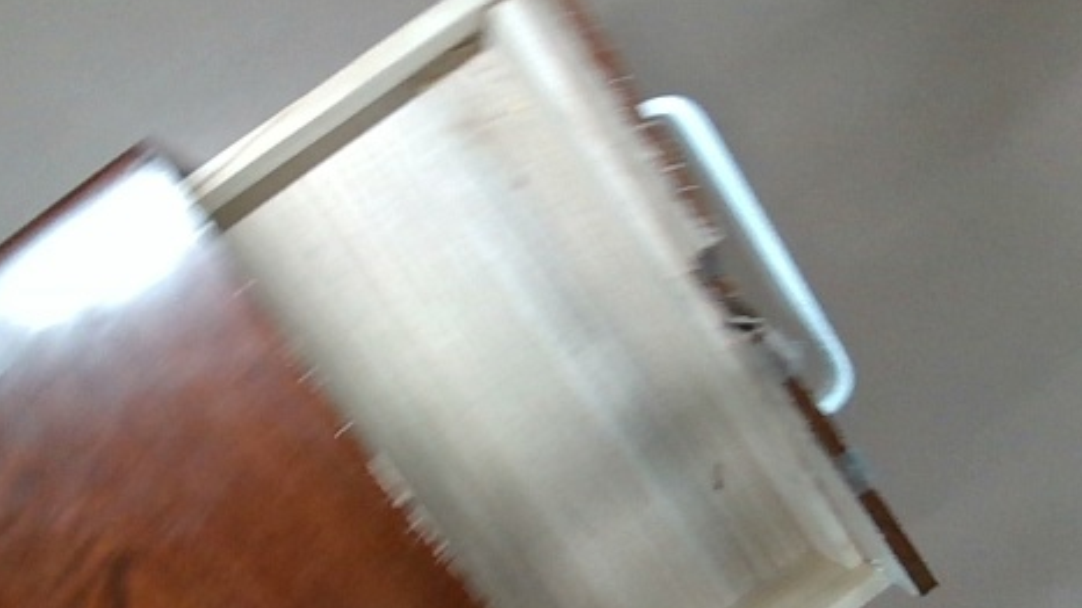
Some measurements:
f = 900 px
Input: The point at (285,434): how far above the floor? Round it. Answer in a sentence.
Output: It's 21 cm up.
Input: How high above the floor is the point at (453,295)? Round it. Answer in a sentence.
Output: Its height is 11 cm.
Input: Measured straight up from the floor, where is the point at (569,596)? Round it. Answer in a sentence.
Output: Its height is 11 cm.
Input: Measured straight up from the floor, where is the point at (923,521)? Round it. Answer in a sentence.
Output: Its height is 0 cm.
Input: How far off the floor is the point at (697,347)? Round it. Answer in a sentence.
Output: Its height is 12 cm.
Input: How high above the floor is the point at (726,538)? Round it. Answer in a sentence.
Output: Its height is 11 cm.
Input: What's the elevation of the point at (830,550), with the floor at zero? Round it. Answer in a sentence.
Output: It's 13 cm up.
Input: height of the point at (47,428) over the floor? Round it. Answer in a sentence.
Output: It's 21 cm up.
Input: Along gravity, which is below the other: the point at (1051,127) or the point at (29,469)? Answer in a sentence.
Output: It's the point at (1051,127).
